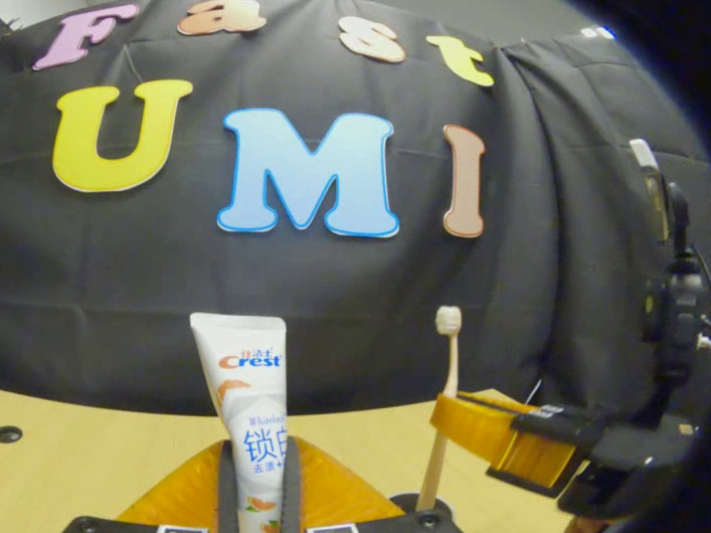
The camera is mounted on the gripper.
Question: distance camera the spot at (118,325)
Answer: Around 22.1 inches.

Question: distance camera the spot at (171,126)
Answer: Around 23.6 inches.

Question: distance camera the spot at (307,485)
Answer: Around 3.2 inches.

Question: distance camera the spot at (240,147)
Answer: Around 26.1 inches.

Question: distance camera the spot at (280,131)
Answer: Around 27.3 inches.

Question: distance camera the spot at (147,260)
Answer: Around 23.2 inches.

